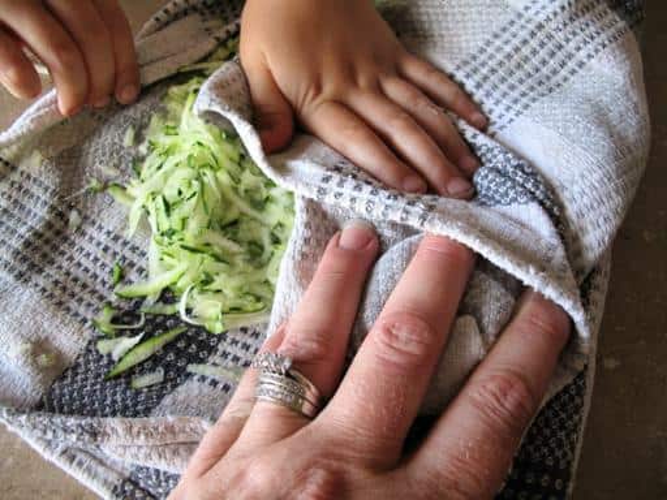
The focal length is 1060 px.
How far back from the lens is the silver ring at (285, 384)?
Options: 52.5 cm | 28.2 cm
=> 28.2 cm
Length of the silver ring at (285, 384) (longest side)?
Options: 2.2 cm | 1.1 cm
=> 2.2 cm
